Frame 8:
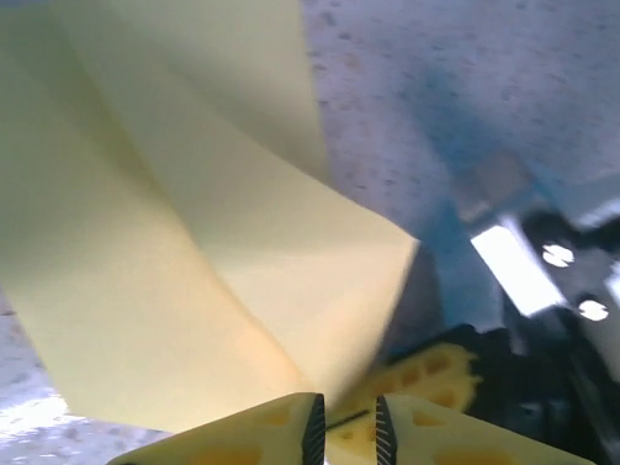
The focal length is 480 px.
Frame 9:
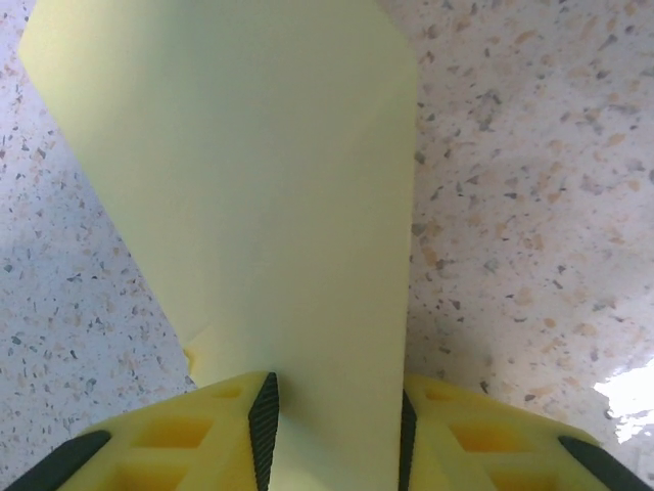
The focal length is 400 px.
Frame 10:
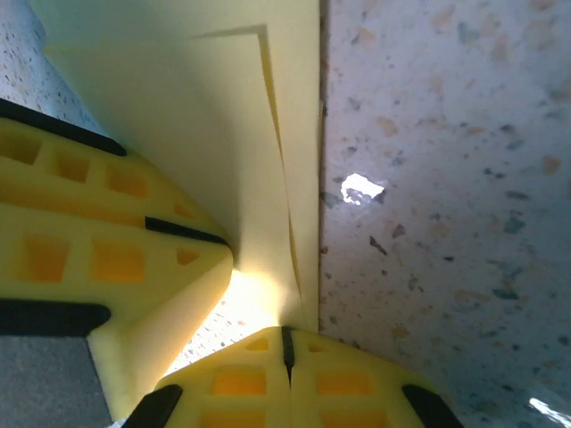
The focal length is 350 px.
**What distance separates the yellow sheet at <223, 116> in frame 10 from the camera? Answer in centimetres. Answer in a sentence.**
From where the picture was taken, the yellow sheet at <223, 116> in frame 10 is about 7.1 cm away.

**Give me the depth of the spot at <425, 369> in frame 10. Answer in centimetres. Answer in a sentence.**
Looking through the camera, the spot at <425, 369> in frame 10 is about 6.9 cm away.

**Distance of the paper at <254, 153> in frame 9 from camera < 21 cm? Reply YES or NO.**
YES

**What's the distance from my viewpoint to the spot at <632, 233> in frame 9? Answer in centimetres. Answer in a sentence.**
The photo places the spot at <632, 233> in frame 9 at a depth of 7.6 cm.

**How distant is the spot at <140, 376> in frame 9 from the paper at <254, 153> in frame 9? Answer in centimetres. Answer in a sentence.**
The straight-line distance between the paper at <254, 153> in frame 9 and the spot at <140, 376> in frame 9 is 7.9 cm.

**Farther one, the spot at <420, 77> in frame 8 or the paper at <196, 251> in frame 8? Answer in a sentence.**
Of the pair the spot at <420, 77> in frame 8 and the paper at <196, 251> in frame 8, the one farther out is the spot at <420, 77> in frame 8.

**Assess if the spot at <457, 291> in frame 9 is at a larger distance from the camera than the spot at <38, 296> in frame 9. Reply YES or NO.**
NO

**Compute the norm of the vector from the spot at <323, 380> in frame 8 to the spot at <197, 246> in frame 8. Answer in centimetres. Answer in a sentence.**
The 3D distance between the spot at <323, 380> in frame 8 and the spot at <197, 246> in frame 8 comes to 7.0 cm.

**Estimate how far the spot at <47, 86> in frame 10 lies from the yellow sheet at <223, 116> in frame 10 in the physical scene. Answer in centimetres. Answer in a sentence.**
From the yellow sheet at <223, 116> in frame 10 to the spot at <47, 86> in frame 10 it is 8.6 cm.

